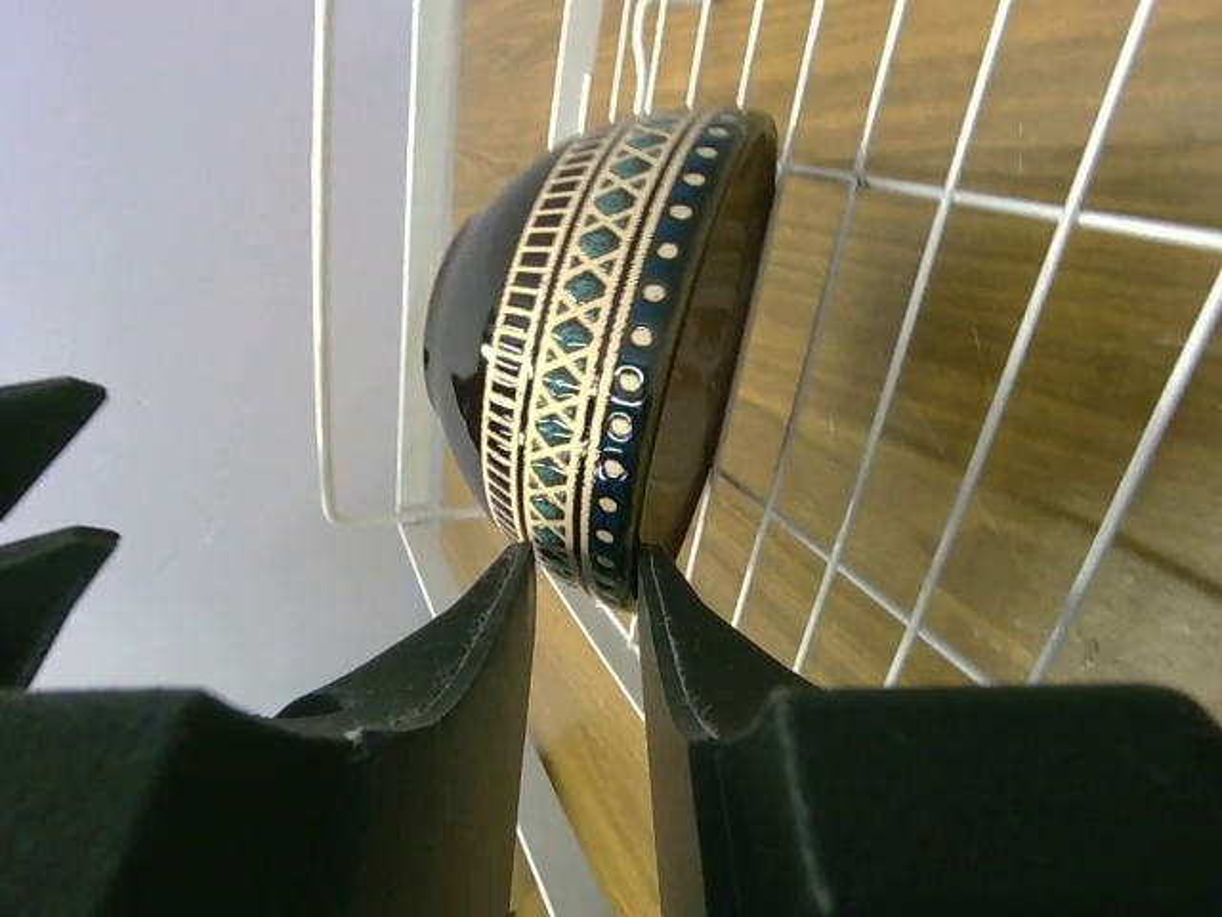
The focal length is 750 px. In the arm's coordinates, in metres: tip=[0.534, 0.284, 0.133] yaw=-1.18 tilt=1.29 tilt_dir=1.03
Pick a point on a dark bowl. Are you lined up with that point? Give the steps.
Dark bowl: pixel (592, 300)
Where the gripper would land, going straight down: (960, 536)
Error right in the image ≈ 0.026 m (as if seen from straight overhead; perspective puts the point's pixel left of the landing spot)
Error up in the image ≈ 0.045 m
Image right, in the arm's axes = (cos(yaw), sin(yaw)) = (cos(-1.18), sin(-1.18)) = (0.381, -0.925)
Image up, in the arm's axes = (-sin(yaw), cos(yaw)) = (0.925, 0.381)
Move = error right × image right + error up × image up = 0.026 × (0.381, -0.925) + 0.045 × (0.925, 0.381) = (0.052, -0.007) m
Target = tip + move = (0.534, 0.284) + (0.052, -0.007) = (0.586, 0.277) m
Length of the move = √(0.052² + (-0.007)²) = 0.052 m
Lined up (within 0.02 m)? 0.052 ≥ 0.02, so no
